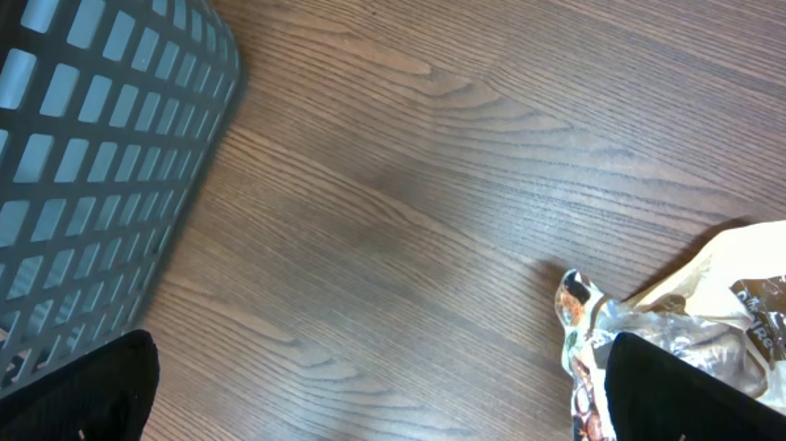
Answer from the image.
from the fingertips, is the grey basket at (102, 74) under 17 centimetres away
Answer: no
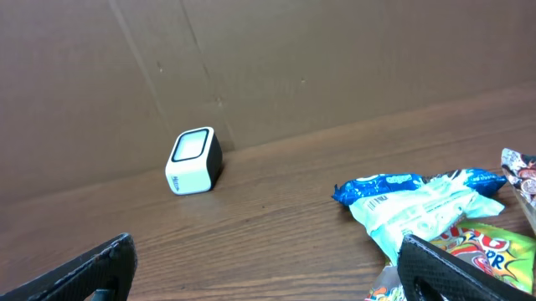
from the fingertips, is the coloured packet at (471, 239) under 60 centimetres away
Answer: yes
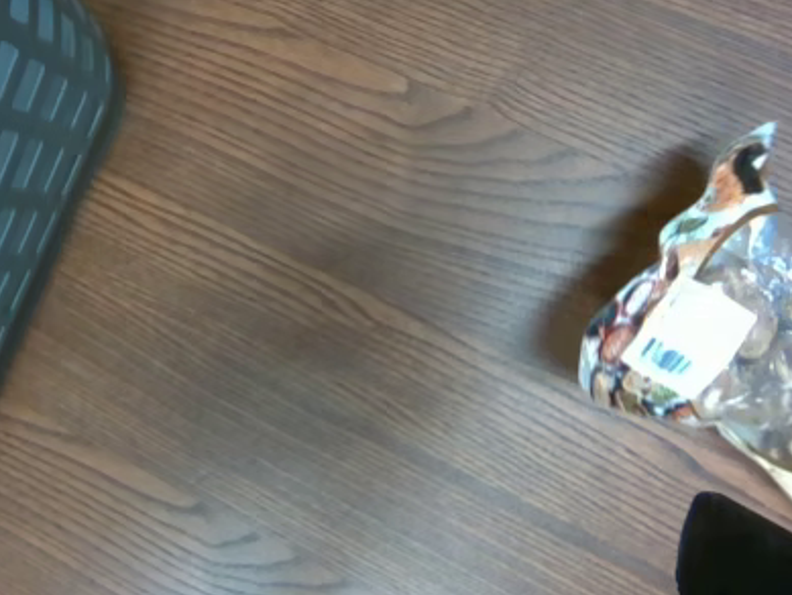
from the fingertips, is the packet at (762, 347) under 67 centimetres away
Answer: yes
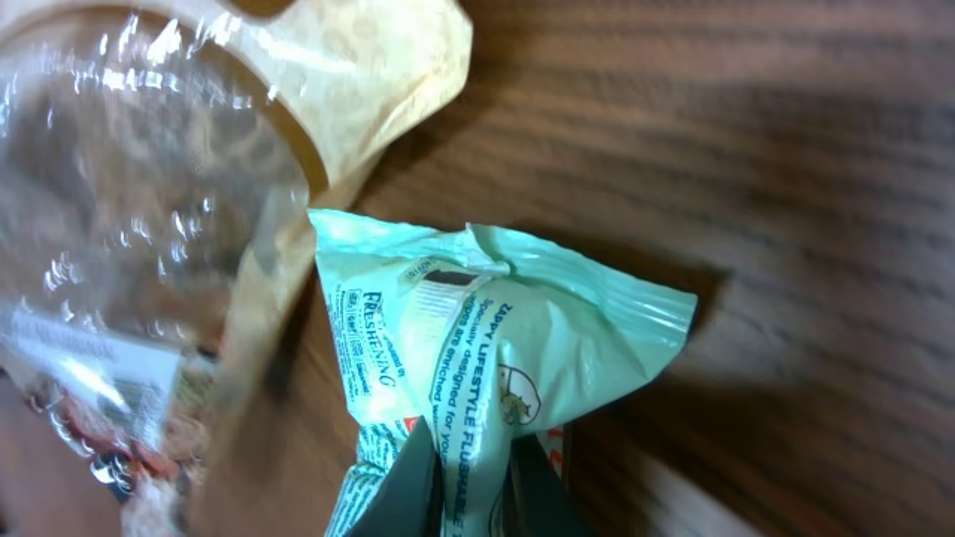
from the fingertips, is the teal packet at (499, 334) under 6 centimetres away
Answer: yes
